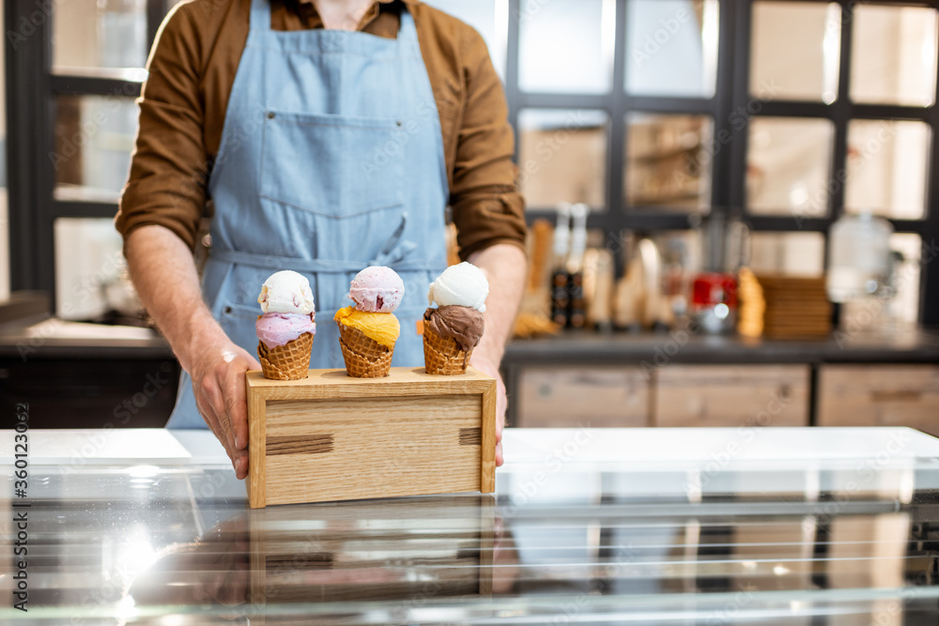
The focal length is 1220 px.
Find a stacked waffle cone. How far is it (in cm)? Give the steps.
Position in the image: (285, 327)
Endpoints: (284, 379), (287, 270)
Size in pixels = √((287 − 284)² + (379 − 270)²) = 109 px
True size ≈ 13.4 cm
Depth = focal length × true size ÷ size in pixels = 1220 × 13.4 ÷ 109 = 150.0 cm
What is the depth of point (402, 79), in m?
2.131
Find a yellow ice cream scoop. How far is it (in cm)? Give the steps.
Position in the image: (372, 325)
Endpoints: (336, 312), (400, 334)
Size in pixels = √((400 − 336)² + (334 − 312)²) = 68 px
True size ≈ 8.5 cm
Depth = focal length × true size ÷ size in pixels = 1220 × 8.5 ÷ 68 = 152.5 cm
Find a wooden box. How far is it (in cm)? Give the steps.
Position in the image: (368, 435)
Endpoints: (250, 443), (494, 430)
Size in pixels = √((494 − 250)² + (443 − 430)²) = 244 px
True size ≈ 29.9 cm
Depth = focal length × true size ÷ size in pixels = 1220 × 29.9 ÷ 244 = 149.5 cm
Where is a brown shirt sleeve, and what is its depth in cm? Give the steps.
Position in the image: (484, 160)
Endpoints: (474, 30), (487, 246)
Size in pixels = √((487 − 474)² + (246 − 30)²) = 216 px
True size ≈ 37.8 cm
Depth = focal length × true size ÷ size in pixels = 1220 × 37.8 ÷ 216 = 213.5 cm
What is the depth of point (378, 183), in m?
2.088
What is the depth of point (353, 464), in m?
1.499
